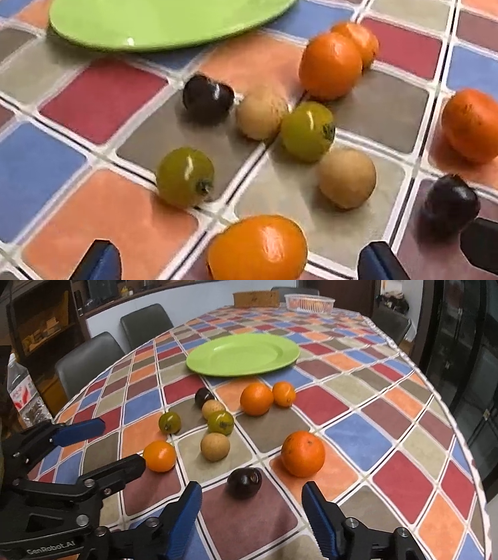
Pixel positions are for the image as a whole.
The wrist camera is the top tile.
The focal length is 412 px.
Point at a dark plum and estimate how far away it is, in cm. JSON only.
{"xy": [449, 204], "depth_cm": 16.0}
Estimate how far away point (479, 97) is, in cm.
19.1
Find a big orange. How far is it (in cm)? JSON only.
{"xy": [474, 125], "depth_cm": 18.3}
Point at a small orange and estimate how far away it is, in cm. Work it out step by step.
Location: (257, 255)
Edge pixels: (205, 256), (307, 256)
Size in pixels = 307 - 205 = 102 px
Actual size: about 3.8 cm
Depth = focal length * actual size / size in pixels = 412 * 3.8 / 102 = 15.3 cm
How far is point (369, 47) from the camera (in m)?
0.246
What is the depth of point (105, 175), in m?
0.206
